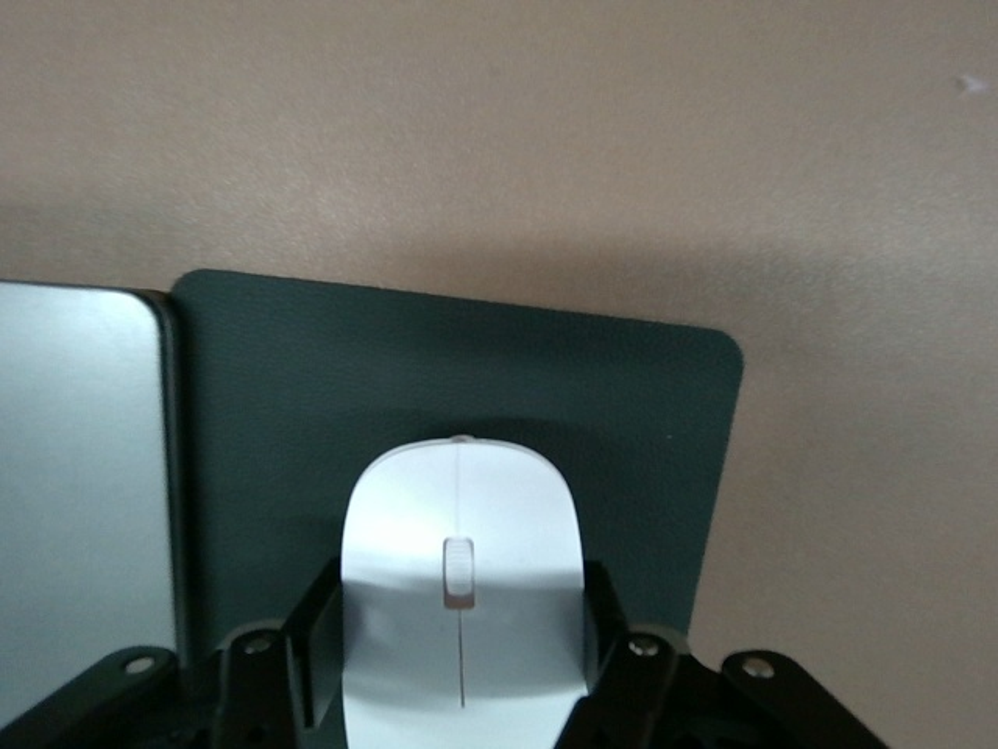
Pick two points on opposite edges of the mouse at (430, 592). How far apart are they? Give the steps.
Actual size: about 5.7 cm
Edges: (343, 592), (583, 592)
Size in the image = 583 - 343 = 240 px
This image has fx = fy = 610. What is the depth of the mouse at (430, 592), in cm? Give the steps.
Distance = focal length * actual size / size in the image = 610 * 5.7 / 240 = 14.5 cm
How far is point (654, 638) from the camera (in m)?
0.118
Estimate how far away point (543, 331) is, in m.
0.169
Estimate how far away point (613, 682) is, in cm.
10.0
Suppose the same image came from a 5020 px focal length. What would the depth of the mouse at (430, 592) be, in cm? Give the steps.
Distance = focal length * actual size / size in the image = 5020 * 5.7 / 240 = 119.2 cm
